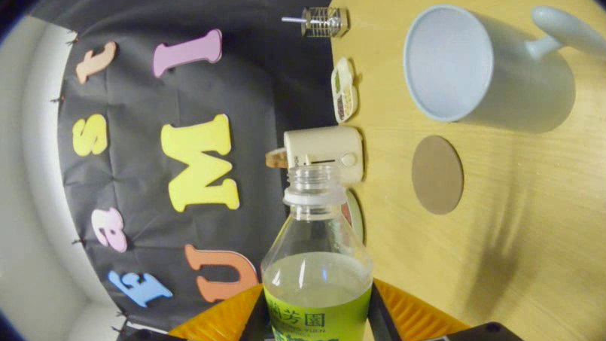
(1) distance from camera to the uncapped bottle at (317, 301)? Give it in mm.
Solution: Roughly 97 millimeters from the viewpoint.
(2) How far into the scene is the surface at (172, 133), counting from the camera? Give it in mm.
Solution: About 773 millimeters from the camera.
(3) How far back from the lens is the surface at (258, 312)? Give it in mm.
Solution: It's about 103 millimeters away.
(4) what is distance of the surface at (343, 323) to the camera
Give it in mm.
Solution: I'd say 98 millimeters.
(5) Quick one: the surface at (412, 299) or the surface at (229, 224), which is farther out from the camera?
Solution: I think the surface at (229, 224).
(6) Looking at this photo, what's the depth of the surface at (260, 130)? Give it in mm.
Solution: About 772 millimeters from the camera.
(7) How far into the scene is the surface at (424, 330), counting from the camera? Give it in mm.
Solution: 70 millimeters, roughly.
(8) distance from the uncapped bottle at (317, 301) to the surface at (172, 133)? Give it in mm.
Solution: I'd say 859 millimeters.
